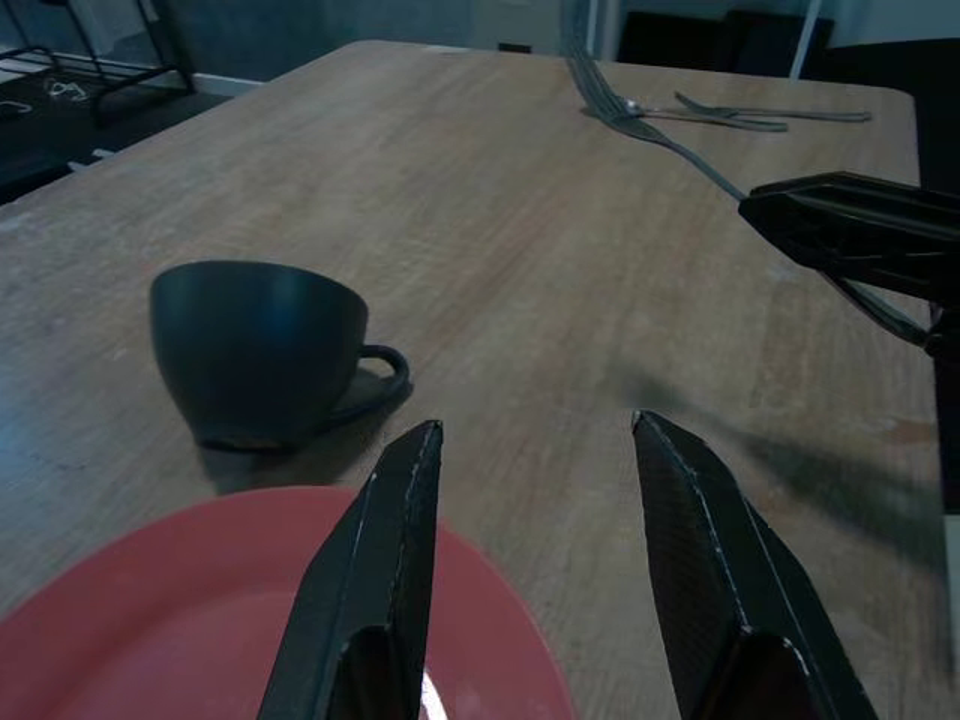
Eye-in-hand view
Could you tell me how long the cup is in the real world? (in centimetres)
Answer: 11.0
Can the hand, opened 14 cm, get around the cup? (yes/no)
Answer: Yes.
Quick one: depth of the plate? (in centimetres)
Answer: 20.9
